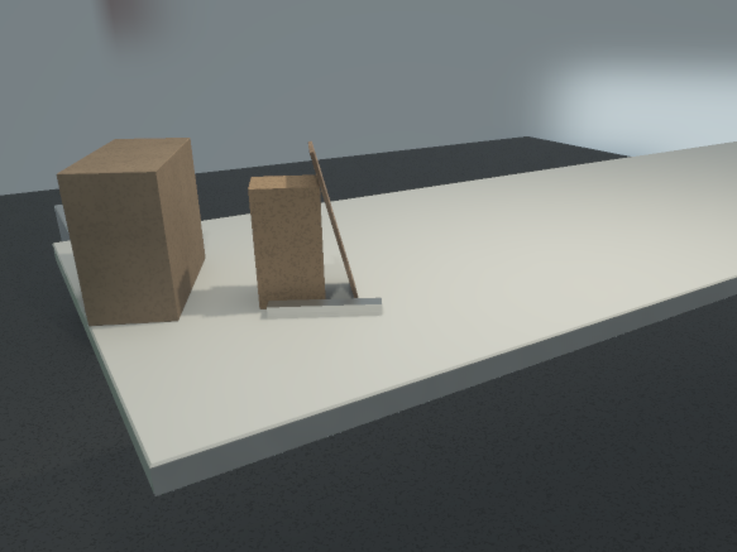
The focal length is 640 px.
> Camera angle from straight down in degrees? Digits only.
69
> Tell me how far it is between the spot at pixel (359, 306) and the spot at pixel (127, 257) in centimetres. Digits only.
24.8
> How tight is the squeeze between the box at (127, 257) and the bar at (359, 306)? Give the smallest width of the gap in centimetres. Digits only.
9.6
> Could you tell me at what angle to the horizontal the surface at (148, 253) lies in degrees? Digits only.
90
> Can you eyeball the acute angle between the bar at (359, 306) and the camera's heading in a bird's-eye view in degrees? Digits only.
89
